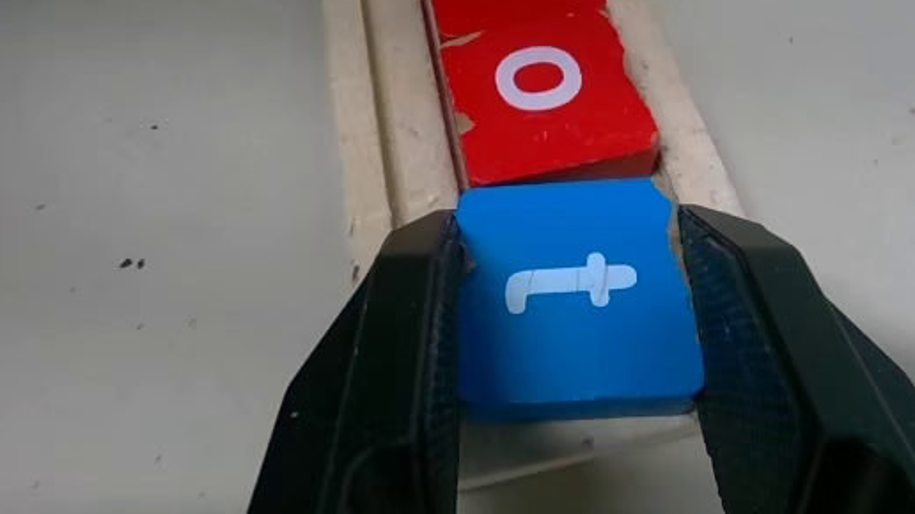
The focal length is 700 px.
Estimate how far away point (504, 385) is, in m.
0.084
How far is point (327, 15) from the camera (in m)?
0.134
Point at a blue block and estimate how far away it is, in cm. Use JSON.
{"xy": [554, 346], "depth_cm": 8.7}
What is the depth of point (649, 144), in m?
0.105
